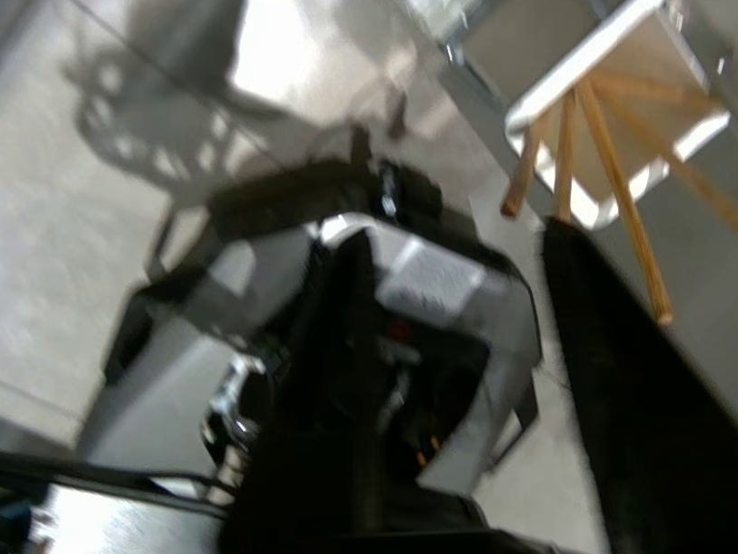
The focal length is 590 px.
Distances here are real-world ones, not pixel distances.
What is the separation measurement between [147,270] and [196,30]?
38.0cm

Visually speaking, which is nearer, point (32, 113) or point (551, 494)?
point (32, 113)

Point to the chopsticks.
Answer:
(622,184)

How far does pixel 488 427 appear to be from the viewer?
0.85 m

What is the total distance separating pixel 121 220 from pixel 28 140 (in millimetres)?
158

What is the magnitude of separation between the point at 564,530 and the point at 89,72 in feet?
4.51

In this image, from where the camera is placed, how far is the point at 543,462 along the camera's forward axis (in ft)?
4.12

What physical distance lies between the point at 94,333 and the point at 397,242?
2.039 ft

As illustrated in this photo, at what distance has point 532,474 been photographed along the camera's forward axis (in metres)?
1.27

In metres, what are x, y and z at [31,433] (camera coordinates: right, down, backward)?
(-0.629, 0.292, -1.140)

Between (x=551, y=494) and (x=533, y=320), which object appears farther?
(x=551, y=494)

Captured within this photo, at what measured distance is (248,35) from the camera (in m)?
0.79

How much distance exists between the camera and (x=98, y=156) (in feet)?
2.84

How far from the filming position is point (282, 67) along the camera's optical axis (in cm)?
81.8

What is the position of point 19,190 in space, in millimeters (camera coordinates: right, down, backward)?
(-504, -125, -886)

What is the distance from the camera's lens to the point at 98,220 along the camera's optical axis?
0.92 metres

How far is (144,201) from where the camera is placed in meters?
0.91
